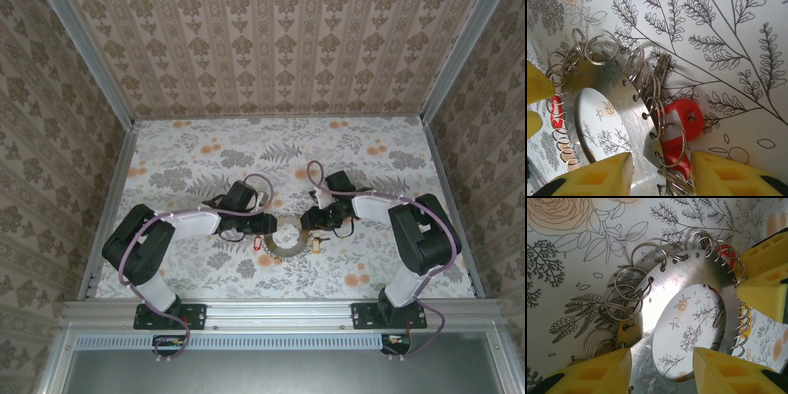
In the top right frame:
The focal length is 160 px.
The distance between the lens and the red-headed key at (685, 117) is 85 millimetres.
The distance between the lens and the surface at (679, 149) is 89 millimetres.
The distance between the lens and the surface at (662, 178) is 98 millimetres.
The distance between the lens and the surface at (715, 99) is 78 millimetres.
The distance between the lens and the surface at (609, 112) is 133 millimetres.
The distance between the lens and the surface at (595, 79) is 127 millimetres.
